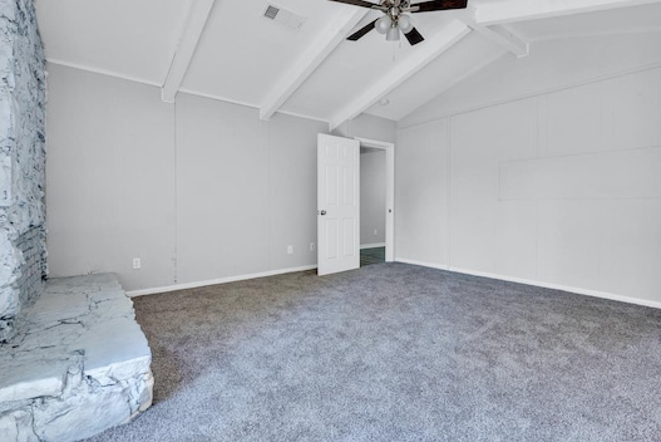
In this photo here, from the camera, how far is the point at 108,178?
11.5 feet

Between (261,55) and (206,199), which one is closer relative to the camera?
(261,55)

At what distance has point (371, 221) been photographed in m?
7.77

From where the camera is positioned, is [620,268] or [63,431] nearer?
[63,431]

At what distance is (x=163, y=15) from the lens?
9.14 feet

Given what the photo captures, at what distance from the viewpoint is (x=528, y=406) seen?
69.3 inches

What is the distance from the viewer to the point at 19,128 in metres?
2.13

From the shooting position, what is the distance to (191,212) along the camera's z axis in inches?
160

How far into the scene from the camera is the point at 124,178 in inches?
142

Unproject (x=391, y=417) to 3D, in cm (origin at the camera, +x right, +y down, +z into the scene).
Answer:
(31, 96, 168)

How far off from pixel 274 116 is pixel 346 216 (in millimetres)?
1810

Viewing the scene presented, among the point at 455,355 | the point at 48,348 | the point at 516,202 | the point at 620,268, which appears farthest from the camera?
the point at 516,202

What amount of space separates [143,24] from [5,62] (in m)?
1.35

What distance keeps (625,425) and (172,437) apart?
211cm

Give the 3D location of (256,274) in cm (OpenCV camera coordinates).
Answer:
(-100, 71, 460)

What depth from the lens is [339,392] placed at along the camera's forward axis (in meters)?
1.90

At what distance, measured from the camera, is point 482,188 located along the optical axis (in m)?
4.58

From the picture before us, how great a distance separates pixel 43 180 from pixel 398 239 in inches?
185

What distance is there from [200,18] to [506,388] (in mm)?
3409

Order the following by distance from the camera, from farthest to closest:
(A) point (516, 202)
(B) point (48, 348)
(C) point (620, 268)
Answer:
(A) point (516, 202) → (C) point (620, 268) → (B) point (48, 348)

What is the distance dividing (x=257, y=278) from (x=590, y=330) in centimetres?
360

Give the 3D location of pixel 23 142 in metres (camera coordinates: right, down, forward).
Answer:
(-2.09, -0.54, 2.28)
